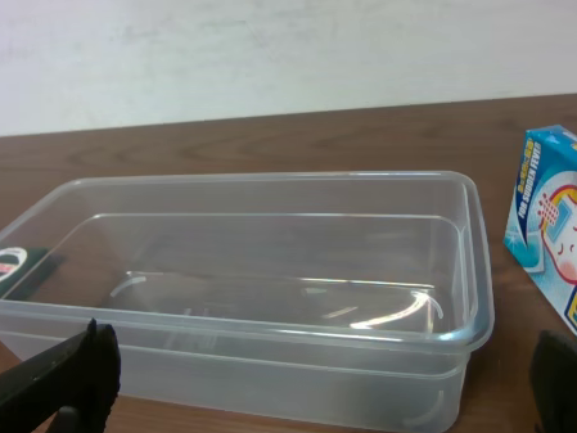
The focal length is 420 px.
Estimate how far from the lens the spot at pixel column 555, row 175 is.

25.0 centimetres.

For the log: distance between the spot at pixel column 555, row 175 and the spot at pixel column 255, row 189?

19.9 centimetres.

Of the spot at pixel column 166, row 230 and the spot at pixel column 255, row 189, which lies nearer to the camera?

The spot at pixel column 255, row 189.

